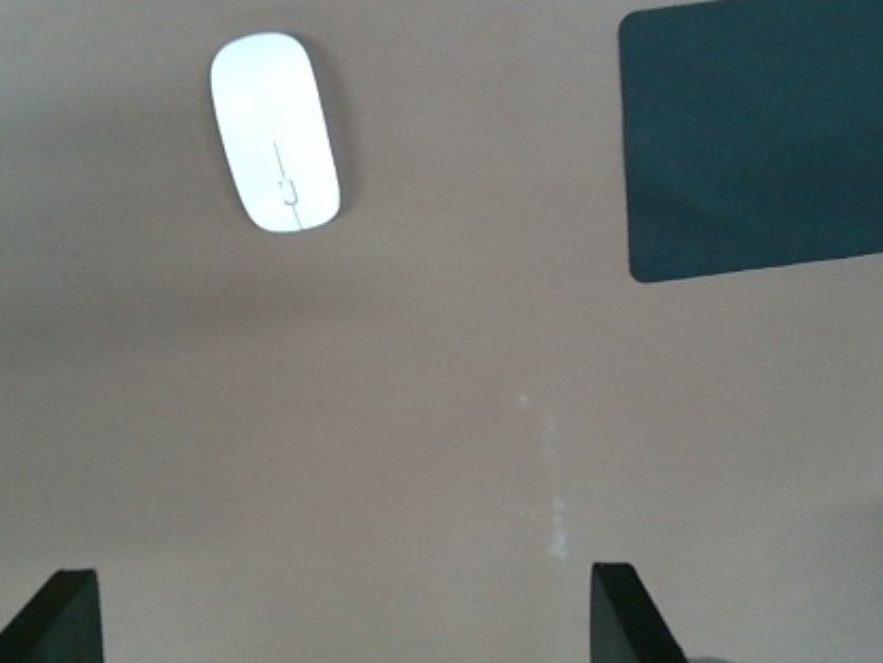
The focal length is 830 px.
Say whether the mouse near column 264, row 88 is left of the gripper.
yes
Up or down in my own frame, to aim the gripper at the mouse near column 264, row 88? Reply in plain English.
You'd move up.
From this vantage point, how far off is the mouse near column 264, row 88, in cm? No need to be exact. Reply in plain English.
Roughly 46 centimeters.
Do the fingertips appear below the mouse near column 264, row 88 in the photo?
Yes.
